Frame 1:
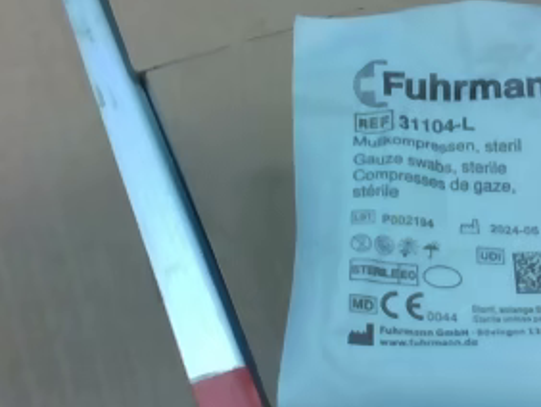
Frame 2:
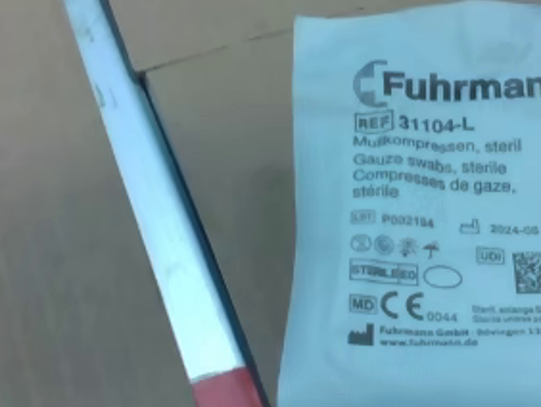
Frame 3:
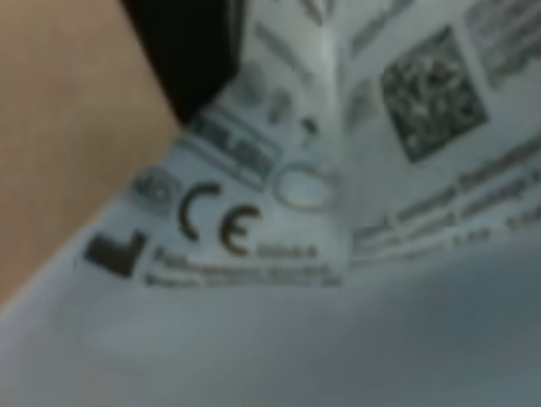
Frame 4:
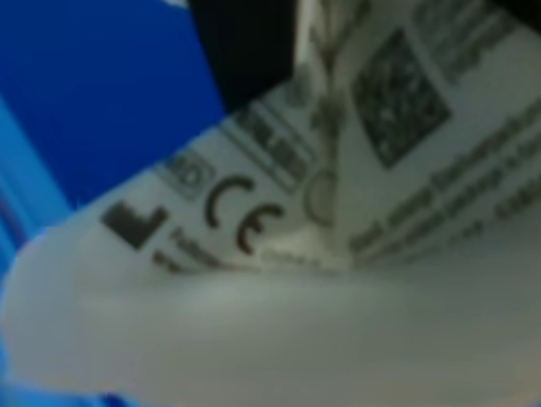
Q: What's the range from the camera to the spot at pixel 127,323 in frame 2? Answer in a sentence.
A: The range from the camera to the spot at pixel 127,323 in frame 2 is 9.1 in.
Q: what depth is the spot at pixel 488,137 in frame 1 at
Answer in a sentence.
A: Seen from the camera, the spot at pixel 488,137 in frame 1 lies at a depth of 8.3 in.
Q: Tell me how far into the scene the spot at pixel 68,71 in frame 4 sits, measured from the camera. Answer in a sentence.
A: Seen from the camera, the spot at pixel 68,71 in frame 4 lies at a depth of 12.2 in.
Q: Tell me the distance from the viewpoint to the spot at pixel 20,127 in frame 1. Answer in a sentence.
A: From the lens, the spot at pixel 20,127 in frame 1 is about 10.2 in away.
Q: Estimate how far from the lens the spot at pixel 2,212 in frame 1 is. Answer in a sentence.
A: From where the picture was taken, the spot at pixel 2,212 in frame 1 is about 9.7 in away.
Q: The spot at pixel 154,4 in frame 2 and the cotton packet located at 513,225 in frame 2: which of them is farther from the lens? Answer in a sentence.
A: Comparing the spot at pixel 154,4 in frame 2 with the cotton packet located at 513,225 in frame 2, the object at greater depth is the spot at pixel 154,4 in frame 2.
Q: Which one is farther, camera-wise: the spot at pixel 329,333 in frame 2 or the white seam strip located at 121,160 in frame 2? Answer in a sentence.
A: From the camera's viewpoint, the farther of the spot at pixel 329,333 in frame 2 and the white seam strip located at 121,160 in frame 2 is the white seam strip located at 121,160 in frame 2.
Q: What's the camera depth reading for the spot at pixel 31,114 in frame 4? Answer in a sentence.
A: Measured from the camera, the spot at pixel 31,114 in frame 4 is 12.4 in away.
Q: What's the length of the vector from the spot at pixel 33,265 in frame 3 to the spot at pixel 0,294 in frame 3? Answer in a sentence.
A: Taking depth into account, the spot at pixel 33,265 in frame 3 and the spot at pixel 0,294 in frame 3 are 0.2 in apart.
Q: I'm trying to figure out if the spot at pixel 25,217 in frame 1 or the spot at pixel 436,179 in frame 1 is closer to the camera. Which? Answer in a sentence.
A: Of the spot at pixel 25,217 in frame 1 and the spot at pixel 436,179 in frame 1, the lower depth value goes to the spot at pixel 436,179 in frame 1.
